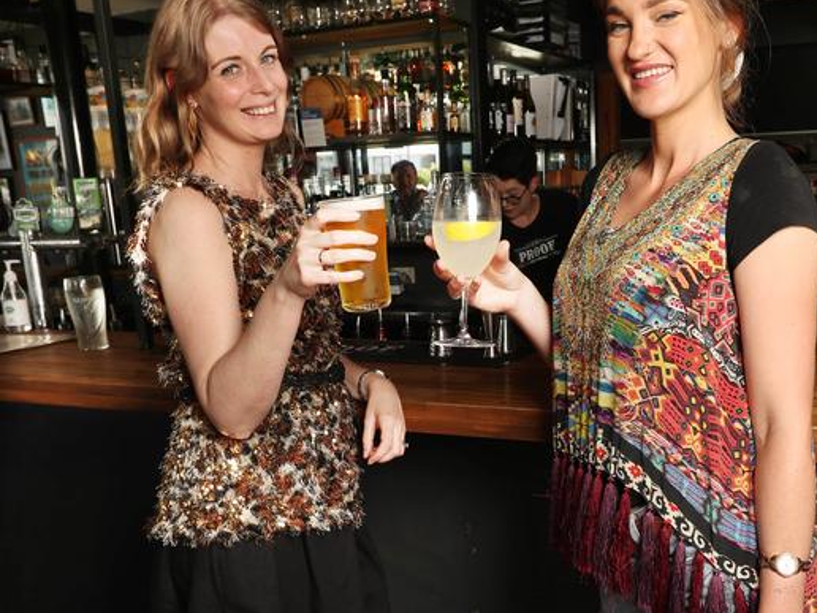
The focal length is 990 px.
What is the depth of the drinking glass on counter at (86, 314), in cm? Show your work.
Edges: (82, 276), (95, 352)
Actual span ≈ 19.6 cm
Apparent span = √((95 − 82)² + (352 − 276)²) = 77 px
Depth = focal length × actual span ÷ apparent span = 990 × 19.6 ÷ 77 = 252.0 cm
